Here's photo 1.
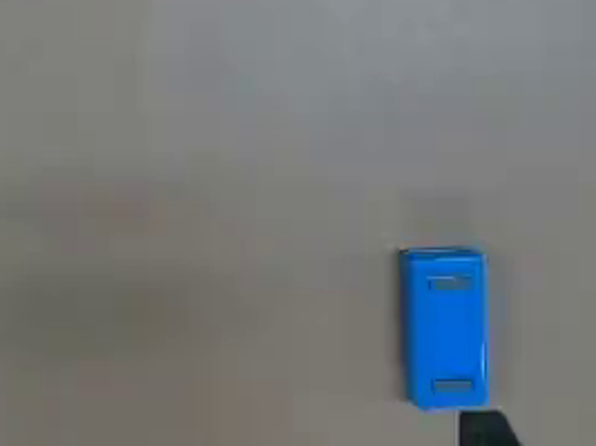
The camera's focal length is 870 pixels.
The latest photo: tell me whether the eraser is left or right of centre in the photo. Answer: right
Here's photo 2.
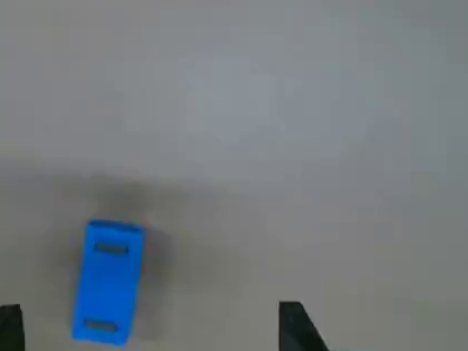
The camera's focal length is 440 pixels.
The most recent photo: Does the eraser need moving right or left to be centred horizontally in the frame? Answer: right
